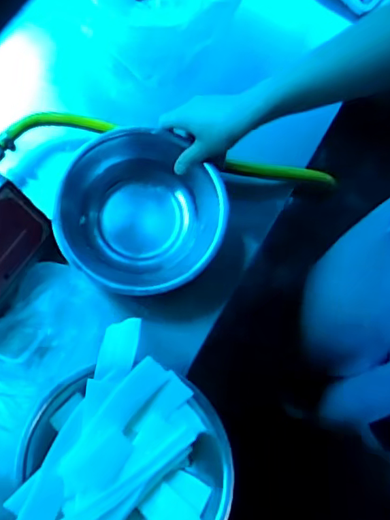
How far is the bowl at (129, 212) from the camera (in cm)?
61.0
